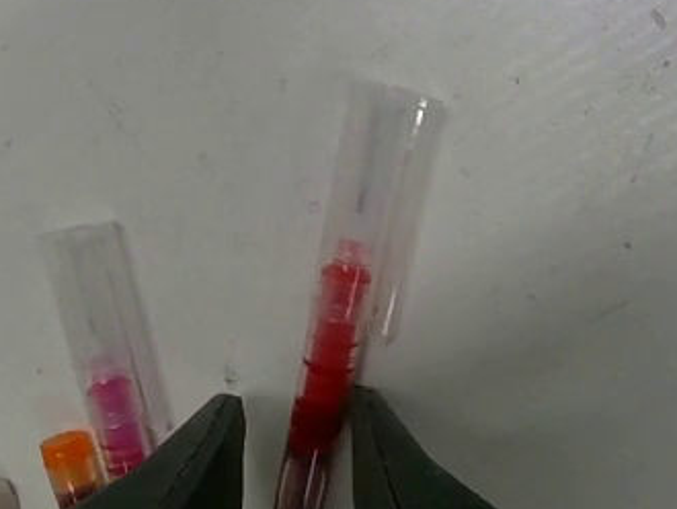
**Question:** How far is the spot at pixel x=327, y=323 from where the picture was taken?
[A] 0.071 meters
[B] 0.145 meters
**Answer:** [B]

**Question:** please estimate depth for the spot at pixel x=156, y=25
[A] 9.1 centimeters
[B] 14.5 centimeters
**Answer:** [B]

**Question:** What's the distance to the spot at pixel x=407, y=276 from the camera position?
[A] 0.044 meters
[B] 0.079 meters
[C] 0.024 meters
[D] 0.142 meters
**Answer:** [D]

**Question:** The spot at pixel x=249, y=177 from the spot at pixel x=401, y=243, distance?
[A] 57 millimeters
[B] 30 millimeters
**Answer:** [B]

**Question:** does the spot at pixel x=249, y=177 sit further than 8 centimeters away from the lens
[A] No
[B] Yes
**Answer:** [B]

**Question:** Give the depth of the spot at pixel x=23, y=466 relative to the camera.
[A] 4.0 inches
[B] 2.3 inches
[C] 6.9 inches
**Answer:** [C]

